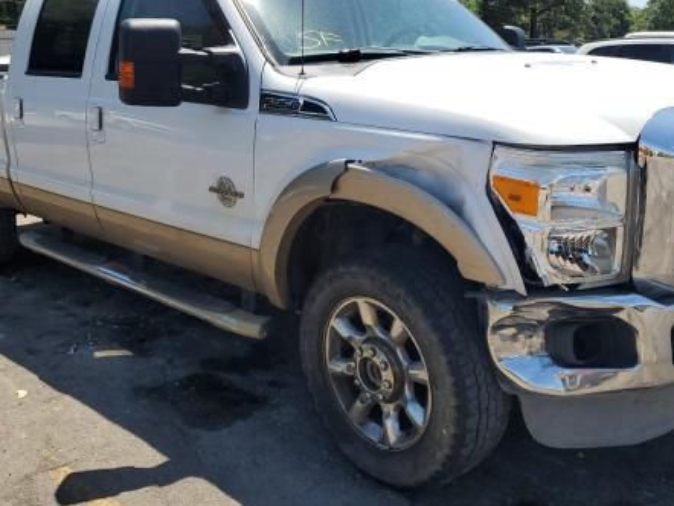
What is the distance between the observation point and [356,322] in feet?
10.4

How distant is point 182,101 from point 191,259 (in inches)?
32.6

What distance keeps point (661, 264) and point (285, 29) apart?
6.09 feet

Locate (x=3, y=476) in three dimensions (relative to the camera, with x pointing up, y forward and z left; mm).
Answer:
(-892, 3253, 1332)

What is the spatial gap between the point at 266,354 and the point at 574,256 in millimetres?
2321

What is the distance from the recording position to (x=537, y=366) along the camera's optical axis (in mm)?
2556

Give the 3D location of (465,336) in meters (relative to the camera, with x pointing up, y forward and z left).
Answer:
(-0.28, 2.71, -0.44)

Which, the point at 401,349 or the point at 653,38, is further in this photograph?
the point at 653,38

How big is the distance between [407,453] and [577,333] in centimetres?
79

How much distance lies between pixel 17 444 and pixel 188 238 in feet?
3.78

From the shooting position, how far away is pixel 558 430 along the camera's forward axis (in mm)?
2672

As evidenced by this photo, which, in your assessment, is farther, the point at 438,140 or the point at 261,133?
the point at 261,133

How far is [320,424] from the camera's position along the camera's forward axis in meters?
3.62

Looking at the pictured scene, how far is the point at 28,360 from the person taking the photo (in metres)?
4.39

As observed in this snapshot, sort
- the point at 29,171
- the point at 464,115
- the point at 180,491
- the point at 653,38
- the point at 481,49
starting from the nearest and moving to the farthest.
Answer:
the point at 464,115
the point at 180,491
the point at 481,49
the point at 29,171
the point at 653,38

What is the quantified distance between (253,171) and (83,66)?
1.57 metres

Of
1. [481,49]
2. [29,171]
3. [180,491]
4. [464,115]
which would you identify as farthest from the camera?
[29,171]

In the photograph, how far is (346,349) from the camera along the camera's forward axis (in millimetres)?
3233

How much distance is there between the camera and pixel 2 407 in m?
3.85

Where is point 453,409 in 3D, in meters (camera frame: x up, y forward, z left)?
(-0.54, 2.75, -0.40)

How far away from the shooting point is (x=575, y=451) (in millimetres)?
3418

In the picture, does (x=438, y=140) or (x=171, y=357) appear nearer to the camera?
(x=438, y=140)

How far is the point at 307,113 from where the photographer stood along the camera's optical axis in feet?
10.1
